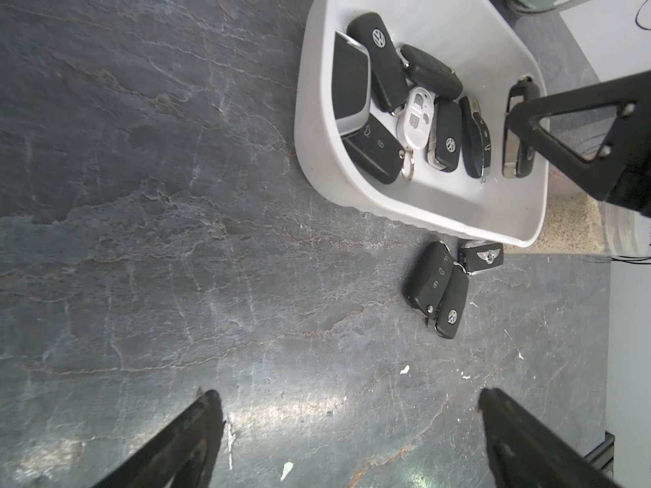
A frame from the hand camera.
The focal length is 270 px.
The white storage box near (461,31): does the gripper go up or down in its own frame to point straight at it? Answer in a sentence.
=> To aim directly at the white storage box near (461,31), the end effector must shift, in its own frame, up.
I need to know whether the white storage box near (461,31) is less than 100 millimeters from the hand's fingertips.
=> Nope.
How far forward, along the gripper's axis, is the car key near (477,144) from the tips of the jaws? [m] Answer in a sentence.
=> For the fingertips to be even with the car key near (477,144), the arm must advance 0.232 meters.
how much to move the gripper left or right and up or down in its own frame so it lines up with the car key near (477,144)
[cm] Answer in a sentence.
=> The sideways and vertical offset from the gripper's axis to the car key near (477,144) is 13.0 centimeters to the right and 4.9 centimeters up.
